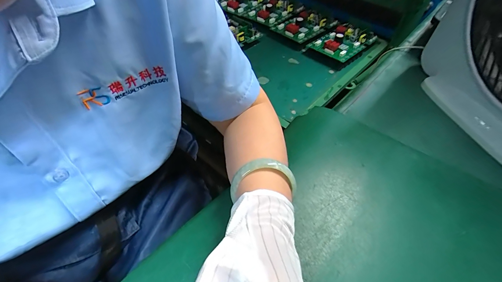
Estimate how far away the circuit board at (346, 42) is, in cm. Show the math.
Edge pixels: (306, 48), (377, 36)
Actual span: about 20.7 cm
Apparent span = sqrt((377 - 306)^2 + (48 - 36)^2) = 72 px
Focal length: about 250 px
Distance from the camera = focal length * actual span / apparent span = 250 * 20.7 / 72 = 71.9 cm
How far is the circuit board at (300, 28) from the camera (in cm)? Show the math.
Edge pixels: (270, 29), (338, 21)
Actual span: about 21.3 cm
Apparent span = sqrt((338 - 270)^2 + (29 - 21)^2) = 68 px
Distance from the camera = focal length * actual span / apparent span = 250 * 21.3 / 68 = 78.3 cm
